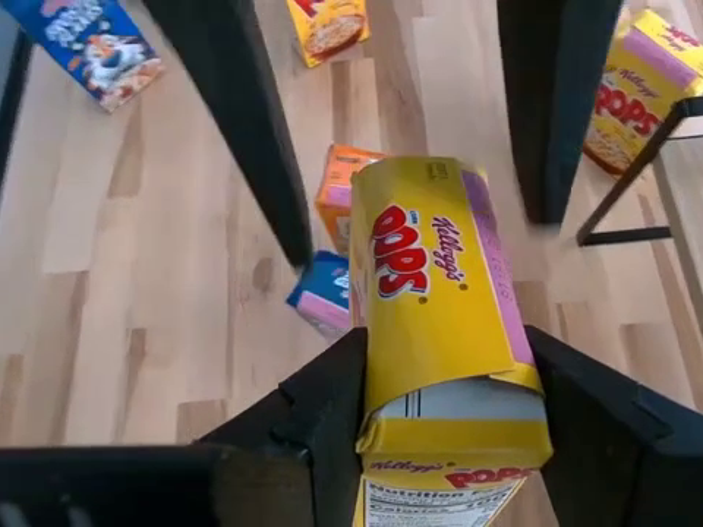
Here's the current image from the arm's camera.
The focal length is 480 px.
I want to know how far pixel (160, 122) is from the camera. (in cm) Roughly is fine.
49 centimeters
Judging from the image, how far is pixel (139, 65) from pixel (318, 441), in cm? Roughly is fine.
52 centimeters
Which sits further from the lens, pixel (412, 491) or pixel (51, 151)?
pixel (51, 151)
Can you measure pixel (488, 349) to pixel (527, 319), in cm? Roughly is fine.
32 centimeters
